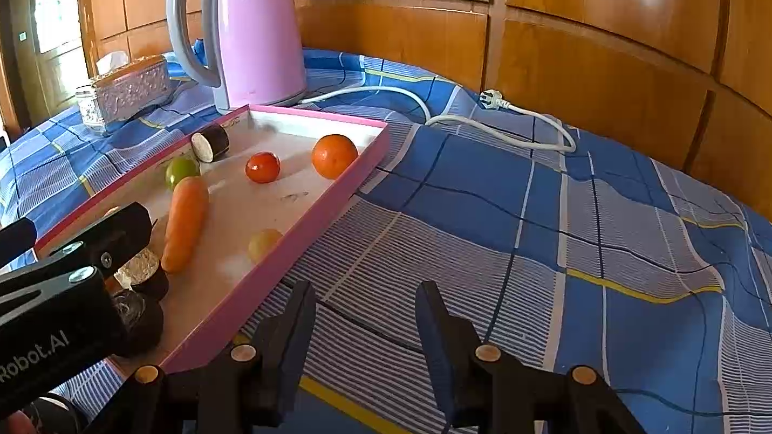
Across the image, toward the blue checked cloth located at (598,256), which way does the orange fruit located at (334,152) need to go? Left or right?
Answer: right
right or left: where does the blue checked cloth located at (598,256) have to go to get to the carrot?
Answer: left
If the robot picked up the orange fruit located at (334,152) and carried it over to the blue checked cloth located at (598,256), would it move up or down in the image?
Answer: down
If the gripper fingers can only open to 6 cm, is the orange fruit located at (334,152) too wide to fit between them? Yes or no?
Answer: no
